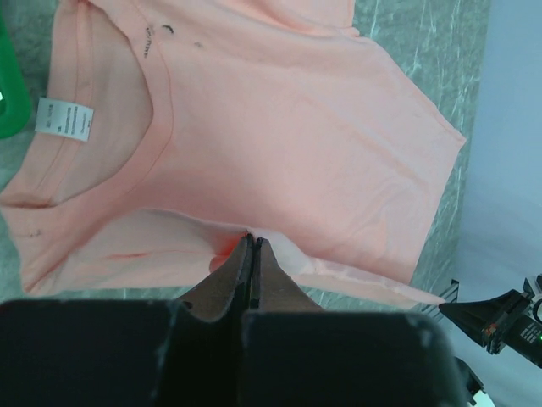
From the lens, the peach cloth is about 34 centimetres away.
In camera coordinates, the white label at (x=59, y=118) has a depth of 24 centimetres.
